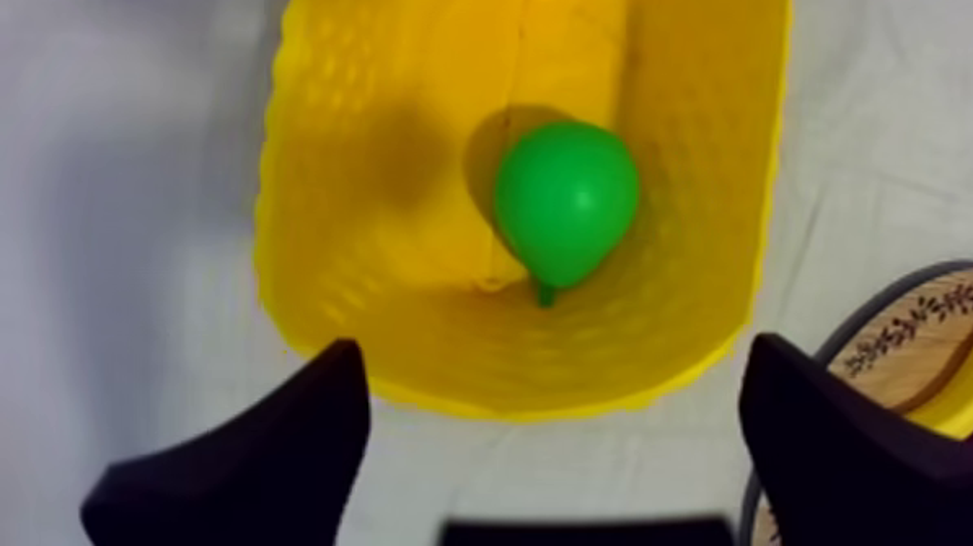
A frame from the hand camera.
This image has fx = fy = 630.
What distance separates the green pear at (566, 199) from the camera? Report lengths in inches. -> 10.5
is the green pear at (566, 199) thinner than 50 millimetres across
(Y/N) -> N.
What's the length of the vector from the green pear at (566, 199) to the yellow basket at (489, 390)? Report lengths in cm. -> 8.7
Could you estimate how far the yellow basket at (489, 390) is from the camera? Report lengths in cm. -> 23.1
